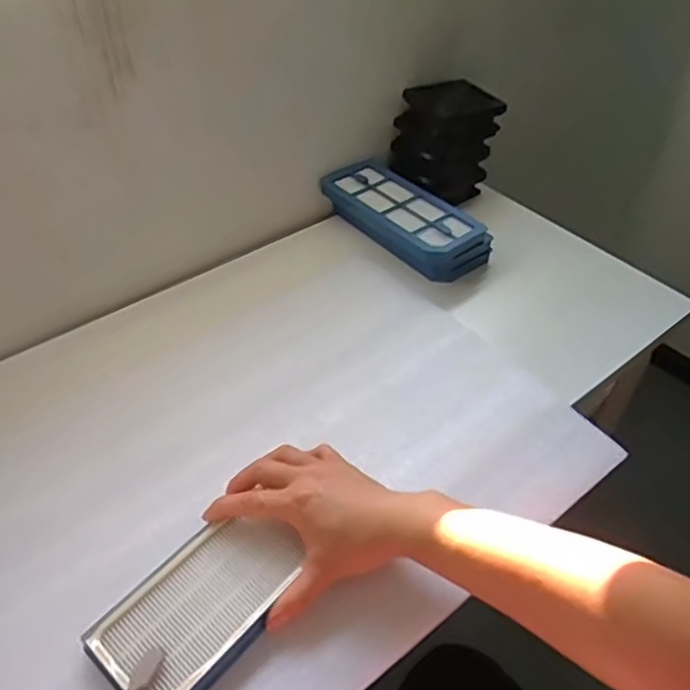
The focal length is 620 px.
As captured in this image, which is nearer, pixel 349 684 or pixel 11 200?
pixel 349 684

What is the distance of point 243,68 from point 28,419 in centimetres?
42.5

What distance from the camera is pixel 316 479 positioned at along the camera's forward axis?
1.538 feet

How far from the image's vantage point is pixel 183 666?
415 millimetres

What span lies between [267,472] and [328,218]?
1.377 feet

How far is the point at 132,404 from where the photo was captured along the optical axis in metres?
0.619

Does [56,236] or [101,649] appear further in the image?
[56,236]

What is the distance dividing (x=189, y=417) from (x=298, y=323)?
0.485 feet

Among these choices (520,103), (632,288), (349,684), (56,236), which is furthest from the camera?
(520,103)

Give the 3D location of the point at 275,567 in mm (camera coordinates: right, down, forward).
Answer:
(-53, 168, 469)

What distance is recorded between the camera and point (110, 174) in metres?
0.612

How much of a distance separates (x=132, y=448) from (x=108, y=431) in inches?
1.30

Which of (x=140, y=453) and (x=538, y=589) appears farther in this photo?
(x=140, y=453)

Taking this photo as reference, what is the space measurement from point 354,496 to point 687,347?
142.5cm

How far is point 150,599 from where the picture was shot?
1.466 feet

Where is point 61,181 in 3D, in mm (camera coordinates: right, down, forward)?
(-269, -155, 588)

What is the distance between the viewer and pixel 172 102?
0.618 metres

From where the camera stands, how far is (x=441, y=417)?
23.05 inches

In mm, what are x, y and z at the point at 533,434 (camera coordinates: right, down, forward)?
(175, 83, 572)

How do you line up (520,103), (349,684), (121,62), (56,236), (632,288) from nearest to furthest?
1. (349,684)
2. (121,62)
3. (56,236)
4. (632,288)
5. (520,103)

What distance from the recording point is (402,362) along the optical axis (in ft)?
2.022

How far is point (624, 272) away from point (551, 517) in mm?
366

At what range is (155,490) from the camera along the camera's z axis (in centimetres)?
56.3
